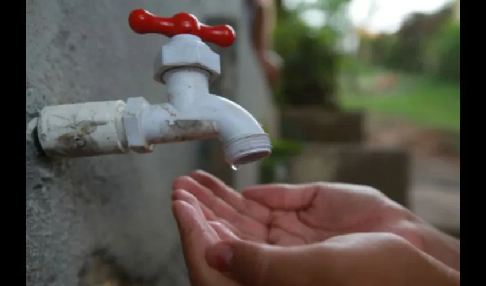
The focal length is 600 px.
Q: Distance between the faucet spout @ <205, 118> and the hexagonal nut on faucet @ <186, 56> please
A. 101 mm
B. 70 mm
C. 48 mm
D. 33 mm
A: D
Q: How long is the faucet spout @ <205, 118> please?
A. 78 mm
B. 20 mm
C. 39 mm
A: A
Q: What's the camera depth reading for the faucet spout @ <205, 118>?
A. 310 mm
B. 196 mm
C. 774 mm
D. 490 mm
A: A
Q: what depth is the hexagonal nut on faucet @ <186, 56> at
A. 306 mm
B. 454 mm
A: A
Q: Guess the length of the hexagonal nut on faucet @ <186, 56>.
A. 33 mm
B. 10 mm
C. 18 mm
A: A
